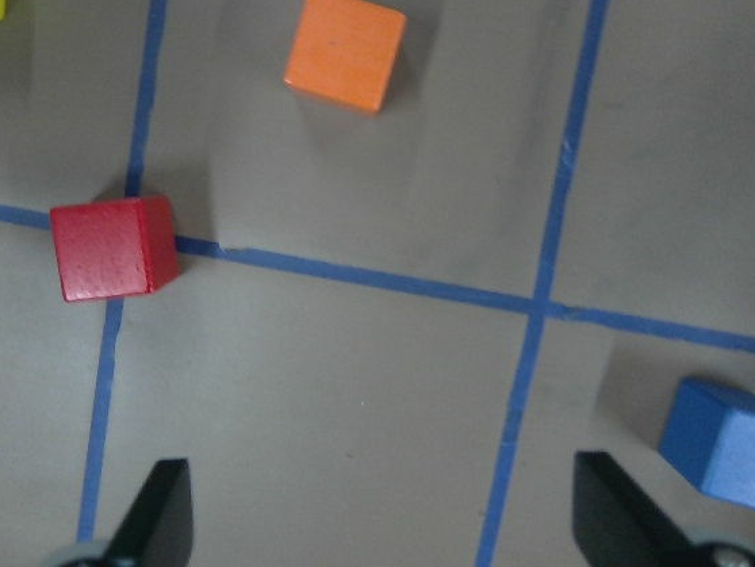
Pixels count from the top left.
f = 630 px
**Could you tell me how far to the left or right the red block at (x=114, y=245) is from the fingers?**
left 0.124 m

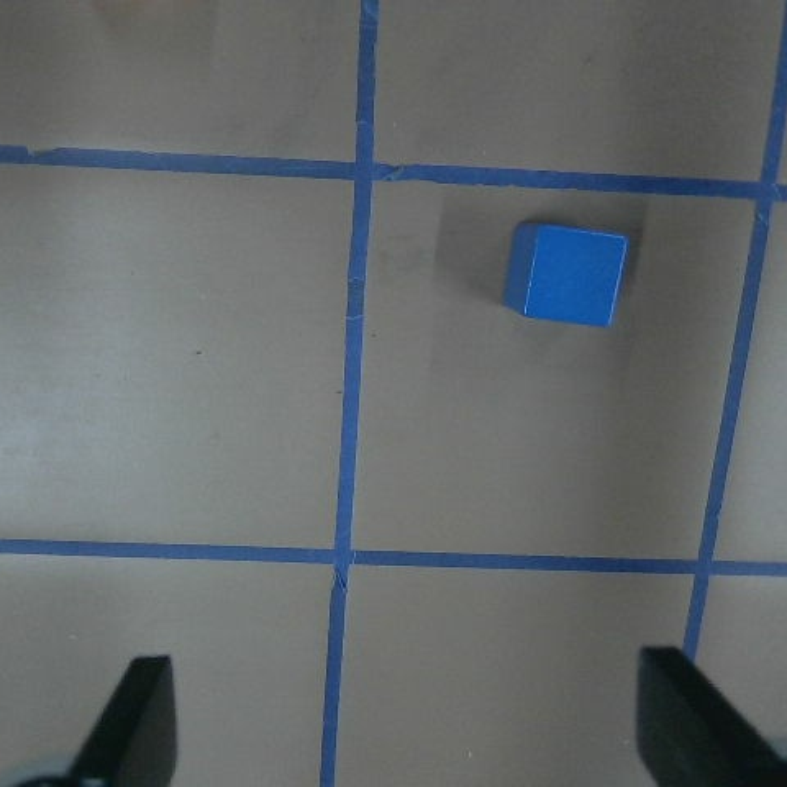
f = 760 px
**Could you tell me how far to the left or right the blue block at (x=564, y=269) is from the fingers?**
right 0.105 m

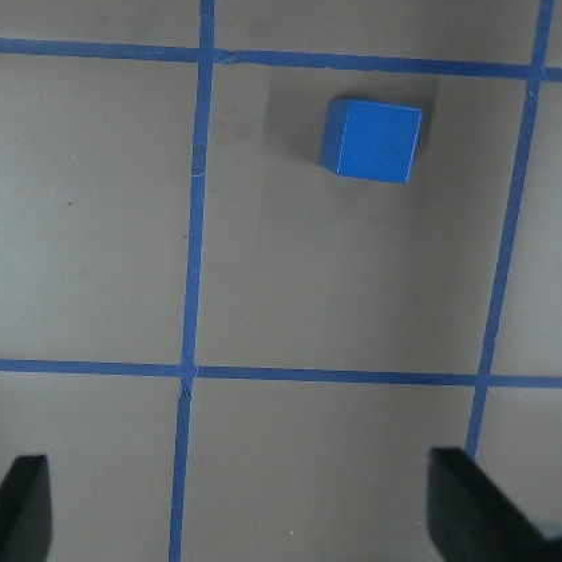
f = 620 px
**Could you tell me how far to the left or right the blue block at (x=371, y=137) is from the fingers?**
right 0.106 m

